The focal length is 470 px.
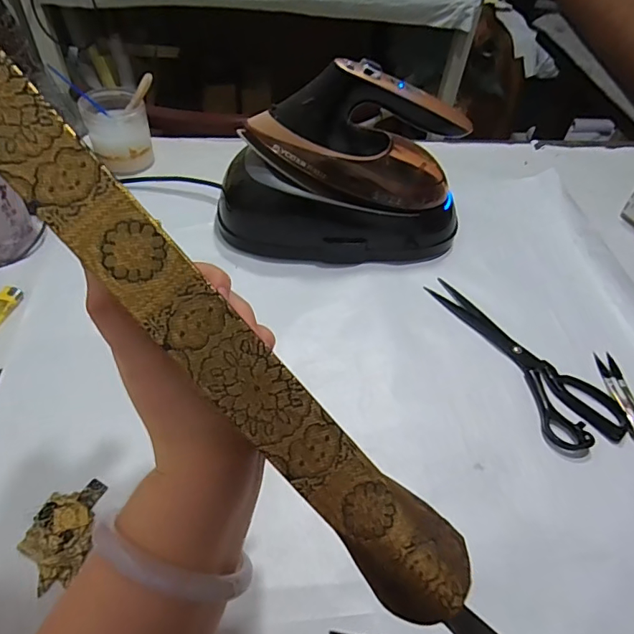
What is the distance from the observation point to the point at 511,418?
1.511 ft

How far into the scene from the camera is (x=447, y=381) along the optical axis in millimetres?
480

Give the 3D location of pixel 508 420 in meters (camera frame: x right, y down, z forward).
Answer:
(0.188, 0.101, 0.460)

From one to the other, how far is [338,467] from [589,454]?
1.323ft

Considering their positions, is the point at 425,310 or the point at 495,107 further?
the point at 495,107

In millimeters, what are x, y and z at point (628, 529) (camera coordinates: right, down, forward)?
(265, 181, 399)

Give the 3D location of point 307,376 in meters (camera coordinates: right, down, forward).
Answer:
(-0.010, 0.059, 0.470)

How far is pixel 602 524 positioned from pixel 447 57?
63.02 inches

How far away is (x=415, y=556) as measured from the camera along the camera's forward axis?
137mm

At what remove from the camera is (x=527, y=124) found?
83.16 inches

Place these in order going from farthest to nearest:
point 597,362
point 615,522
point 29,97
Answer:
point 597,362 → point 615,522 → point 29,97

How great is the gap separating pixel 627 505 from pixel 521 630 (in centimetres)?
14.9

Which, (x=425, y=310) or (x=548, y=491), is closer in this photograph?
(x=548, y=491)

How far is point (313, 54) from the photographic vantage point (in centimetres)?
180.5

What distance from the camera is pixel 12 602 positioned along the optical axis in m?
0.333

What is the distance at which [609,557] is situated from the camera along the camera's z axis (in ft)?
1.264

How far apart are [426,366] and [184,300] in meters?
0.399

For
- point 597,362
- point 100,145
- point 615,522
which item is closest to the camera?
point 615,522

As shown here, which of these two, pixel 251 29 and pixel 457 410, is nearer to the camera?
pixel 457 410

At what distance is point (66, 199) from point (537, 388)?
478 millimetres

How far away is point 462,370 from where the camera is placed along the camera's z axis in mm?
493

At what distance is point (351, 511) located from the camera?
0.437ft
